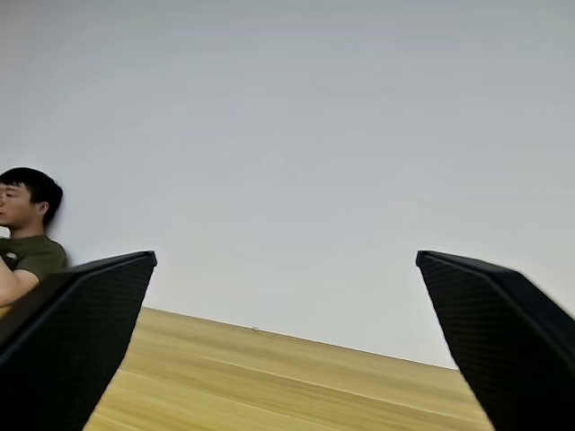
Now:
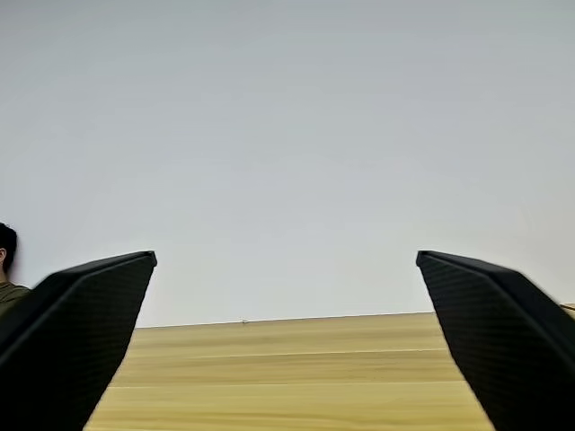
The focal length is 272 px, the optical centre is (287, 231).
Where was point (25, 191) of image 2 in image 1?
[80, 153]
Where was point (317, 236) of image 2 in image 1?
[348, 262]
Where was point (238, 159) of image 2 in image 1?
[285, 166]
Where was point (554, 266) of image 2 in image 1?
out of view
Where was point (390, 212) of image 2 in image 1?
hidden
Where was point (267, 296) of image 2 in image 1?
[281, 310]
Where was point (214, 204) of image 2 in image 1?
[251, 205]
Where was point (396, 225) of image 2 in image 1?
hidden
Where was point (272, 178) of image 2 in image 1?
[315, 192]
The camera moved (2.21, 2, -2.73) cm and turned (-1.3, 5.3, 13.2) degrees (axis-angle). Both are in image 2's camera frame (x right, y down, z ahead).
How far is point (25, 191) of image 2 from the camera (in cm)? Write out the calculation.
Same point in image 1: (80, 153)
Lens distortion: small
Corrected for the turn = (80, 153) rotated by (1.3, -5.3, -13.2) degrees = (21, 196)
Shift in y = 196 − 191 = 5 px, too small to triangulate
Depth by eye ≈ 89.5 cm
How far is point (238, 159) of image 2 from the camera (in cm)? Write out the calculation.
Same point in image 1: (285, 166)
Lens distortion: small
Corrected for the turn = (285, 166) rotated by (1.3, -5.3, -13.2) degrees = (244, 164)
Shift in x = 244 − 238 = 6 px, too small to triangulate
Depth by eye ≈ 77.9 cm
